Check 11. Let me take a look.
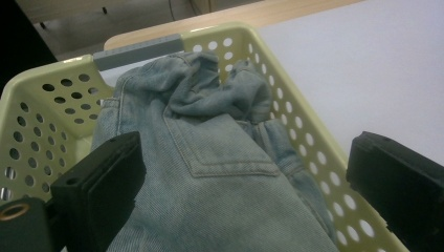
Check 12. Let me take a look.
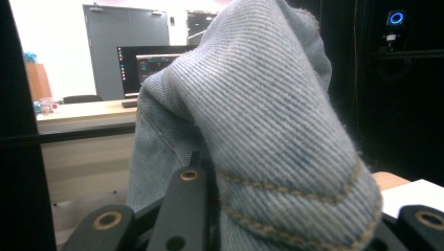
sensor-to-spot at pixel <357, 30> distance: 1321 mm.
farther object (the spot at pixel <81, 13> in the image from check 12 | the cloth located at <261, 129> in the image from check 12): The spot at pixel <81, 13> in the image from check 12.
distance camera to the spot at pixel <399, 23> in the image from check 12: 1209 mm.
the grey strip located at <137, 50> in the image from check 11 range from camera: 201 mm.
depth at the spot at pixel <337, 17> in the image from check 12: 1306 mm.
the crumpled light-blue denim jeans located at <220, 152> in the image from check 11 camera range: 145 mm.
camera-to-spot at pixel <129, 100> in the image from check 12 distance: 1588 mm.
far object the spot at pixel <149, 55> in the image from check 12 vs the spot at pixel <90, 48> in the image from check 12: The spot at pixel <90, 48> in the image from check 12.
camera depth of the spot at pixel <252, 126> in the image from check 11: 177 mm.
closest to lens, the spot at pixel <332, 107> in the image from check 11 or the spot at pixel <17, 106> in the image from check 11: The spot at pixel <17, 106> in the image from check 11.
